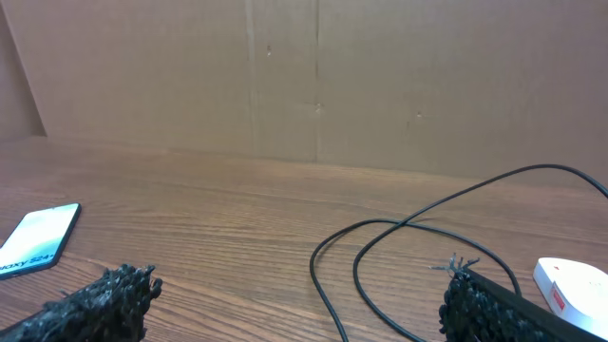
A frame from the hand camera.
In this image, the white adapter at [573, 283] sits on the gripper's right.
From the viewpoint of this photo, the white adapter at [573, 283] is 301mm away.
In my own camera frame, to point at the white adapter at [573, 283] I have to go down.
